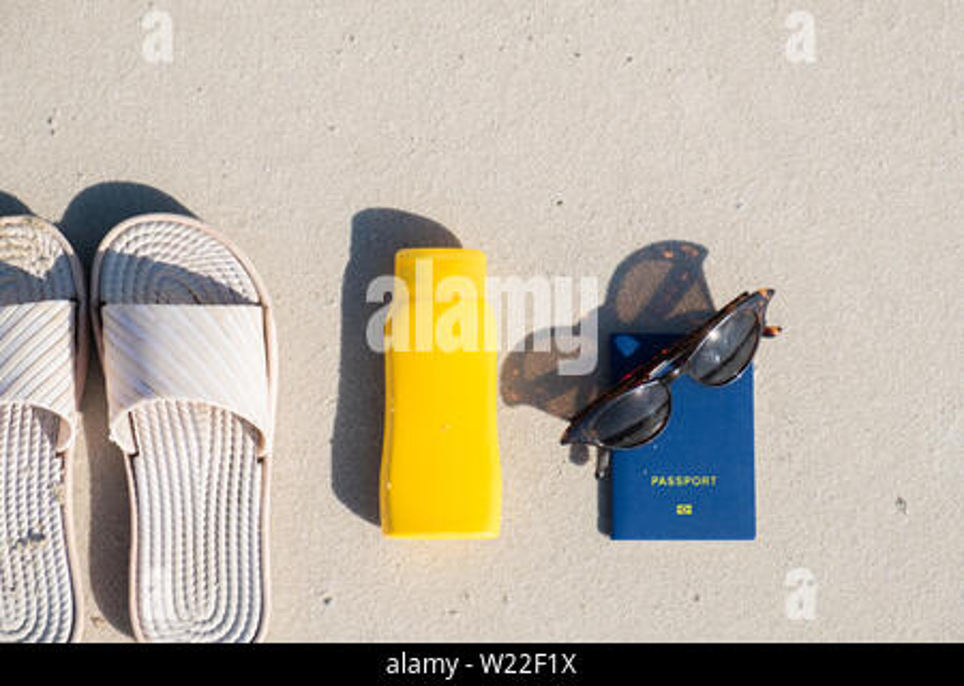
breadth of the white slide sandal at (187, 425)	10 centimeters.
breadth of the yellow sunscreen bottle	6 centimeters.
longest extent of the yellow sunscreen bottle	17 centimeters.
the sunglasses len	15 centimeters.
